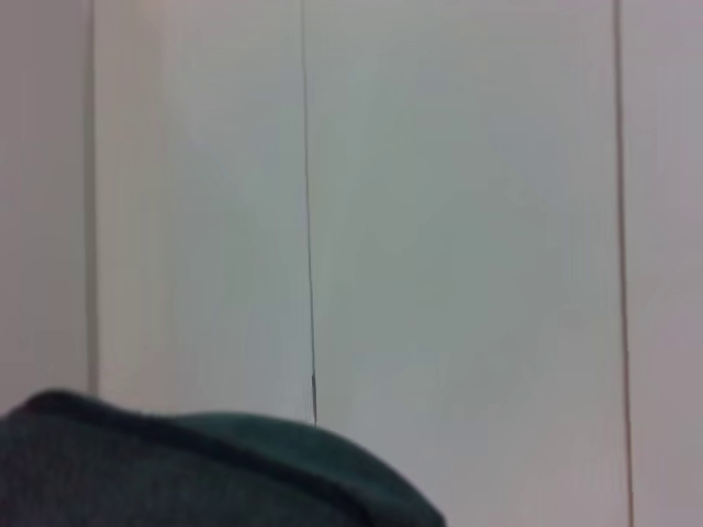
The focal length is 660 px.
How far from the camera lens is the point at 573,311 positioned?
473 mm

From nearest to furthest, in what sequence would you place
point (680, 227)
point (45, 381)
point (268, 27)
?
point (680, 227)
point (268, 27)
point (45, 381)

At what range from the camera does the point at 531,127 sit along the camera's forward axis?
0.491 m

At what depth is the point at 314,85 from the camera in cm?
68.5

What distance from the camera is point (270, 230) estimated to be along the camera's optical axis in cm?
76.4

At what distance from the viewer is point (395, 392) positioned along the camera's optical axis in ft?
2.031

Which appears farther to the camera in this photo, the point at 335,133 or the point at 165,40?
the point at 165,40

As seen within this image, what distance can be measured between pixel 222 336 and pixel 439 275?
395 mm

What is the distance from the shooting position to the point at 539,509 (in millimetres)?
507

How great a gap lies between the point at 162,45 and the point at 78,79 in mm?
343

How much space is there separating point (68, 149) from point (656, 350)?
42.59 inches

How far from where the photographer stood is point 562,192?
0.474m

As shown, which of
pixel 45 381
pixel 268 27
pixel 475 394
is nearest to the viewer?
pixel 475 394

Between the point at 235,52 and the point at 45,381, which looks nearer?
the point at 235,52

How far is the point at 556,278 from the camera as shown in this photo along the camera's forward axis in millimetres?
482

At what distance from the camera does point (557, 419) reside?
0.489 metres

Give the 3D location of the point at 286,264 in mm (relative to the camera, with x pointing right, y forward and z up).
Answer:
(-82, 745, 2)

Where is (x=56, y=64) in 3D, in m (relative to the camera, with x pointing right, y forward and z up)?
(-0.535, 1.189, 0.357)

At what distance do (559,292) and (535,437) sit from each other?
113 millimetres

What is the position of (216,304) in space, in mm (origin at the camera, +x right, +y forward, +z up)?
(-185, 869, -51)

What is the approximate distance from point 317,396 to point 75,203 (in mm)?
726

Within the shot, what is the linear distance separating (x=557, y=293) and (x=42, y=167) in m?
1.009

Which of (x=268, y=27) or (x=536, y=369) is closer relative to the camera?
(x=536, y=369)
